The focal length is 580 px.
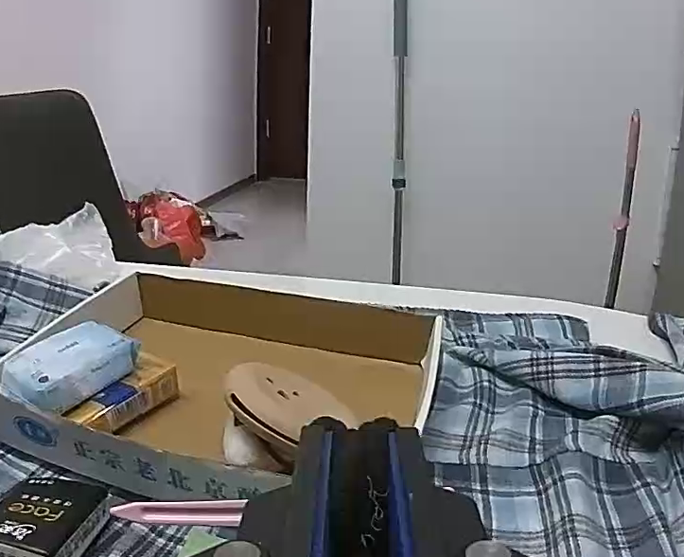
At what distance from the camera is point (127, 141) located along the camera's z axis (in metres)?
2.782

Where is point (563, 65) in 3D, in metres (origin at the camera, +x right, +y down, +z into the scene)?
(0.538, -0.522, 1.283)

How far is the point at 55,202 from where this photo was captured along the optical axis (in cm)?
101.6

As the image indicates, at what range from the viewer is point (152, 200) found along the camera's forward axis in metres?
2.599

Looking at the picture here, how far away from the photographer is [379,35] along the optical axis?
1.377 metres

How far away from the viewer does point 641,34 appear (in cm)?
119.9

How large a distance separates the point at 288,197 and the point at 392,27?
2684 mm

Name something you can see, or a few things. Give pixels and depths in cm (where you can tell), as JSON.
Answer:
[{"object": "blue tissue pack", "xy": [72, 368], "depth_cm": 29.9}, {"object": "blue plaid shirt", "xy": [636, 467], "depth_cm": 29.8}, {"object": "thin pink pen", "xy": [177, 511]}, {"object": "shallow cardboard box", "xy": [49, 429], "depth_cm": 26.8}, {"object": "dark chair", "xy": [31, 162], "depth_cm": 98.1}]

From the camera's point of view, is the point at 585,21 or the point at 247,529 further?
the point at 585,21

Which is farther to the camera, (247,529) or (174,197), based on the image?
(174,197)

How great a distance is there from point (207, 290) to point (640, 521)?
0.332 metres

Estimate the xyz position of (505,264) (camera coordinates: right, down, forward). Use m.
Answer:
(0.427, -0.037, 1.481)

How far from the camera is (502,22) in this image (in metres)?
1.288

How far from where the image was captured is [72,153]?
999mm

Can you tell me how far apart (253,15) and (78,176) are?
11.303ft

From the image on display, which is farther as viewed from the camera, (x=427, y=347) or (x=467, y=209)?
(x=467, y=209)

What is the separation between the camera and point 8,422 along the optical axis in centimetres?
28.0

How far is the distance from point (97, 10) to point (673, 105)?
238.4cm
